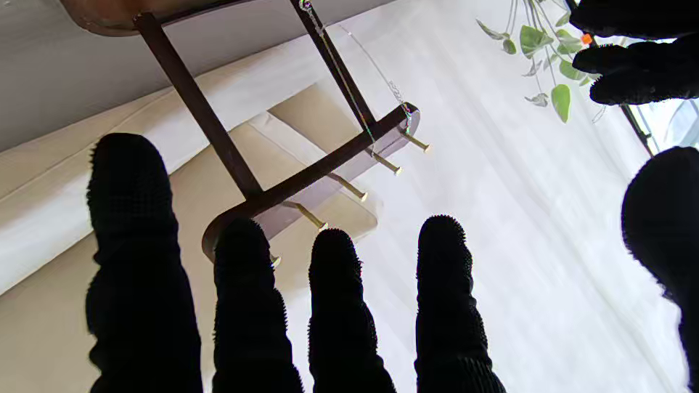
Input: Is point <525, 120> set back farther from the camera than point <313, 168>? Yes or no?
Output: yes
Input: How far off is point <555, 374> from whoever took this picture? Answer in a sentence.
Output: In camera coordinates, point <555, 374> has a depth of 0.654m.
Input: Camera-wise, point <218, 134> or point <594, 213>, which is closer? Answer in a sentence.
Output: Of point <218, 134> and point <594, 213>, the camera is closer to point <218, 134>.
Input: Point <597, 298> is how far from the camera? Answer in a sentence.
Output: The z-distance from the camera to point <597, 298> is 0.776m.
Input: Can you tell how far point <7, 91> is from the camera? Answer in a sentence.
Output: Point <7, 91> has a depth from the camera of 0.284m.
